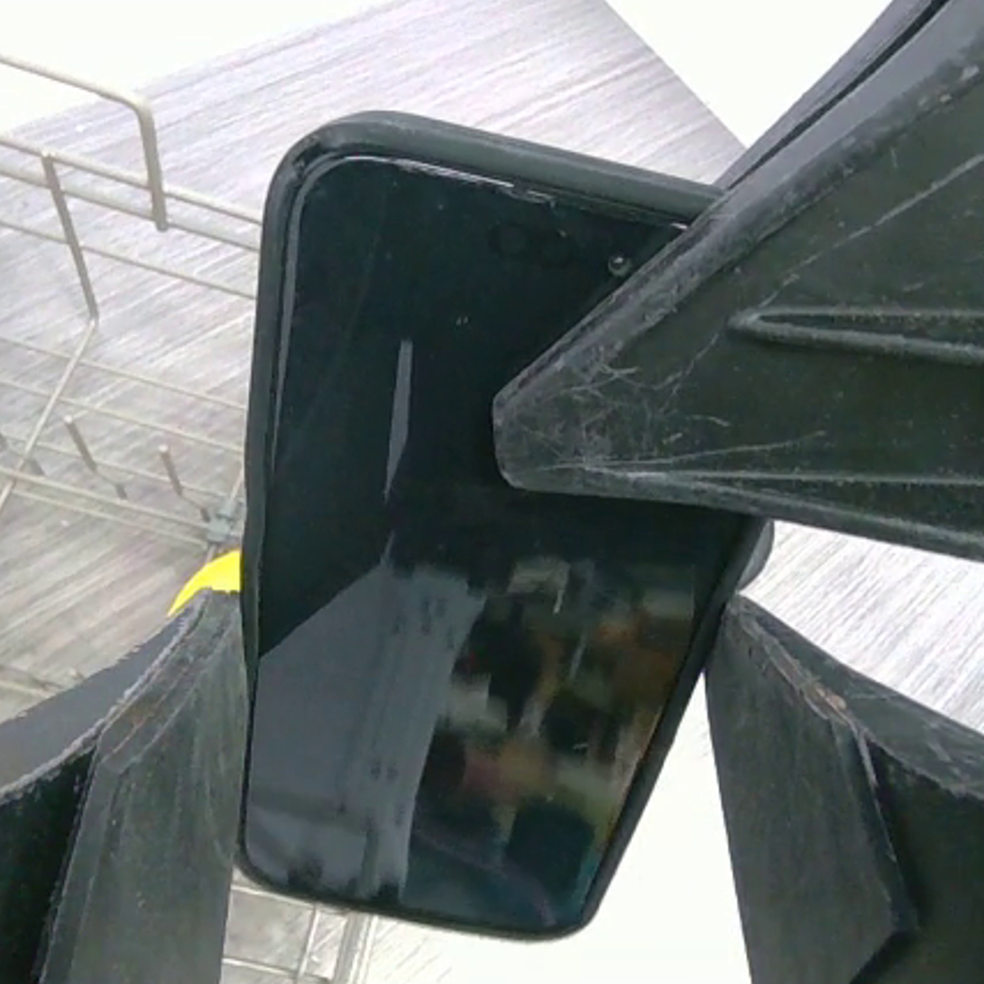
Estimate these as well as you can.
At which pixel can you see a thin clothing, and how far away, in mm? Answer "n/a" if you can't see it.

n/a

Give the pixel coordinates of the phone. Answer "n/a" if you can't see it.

(462, 545)

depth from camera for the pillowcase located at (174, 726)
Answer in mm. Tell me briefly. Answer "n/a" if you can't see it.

n/a

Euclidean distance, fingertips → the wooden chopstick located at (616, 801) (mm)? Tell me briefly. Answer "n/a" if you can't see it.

n/a

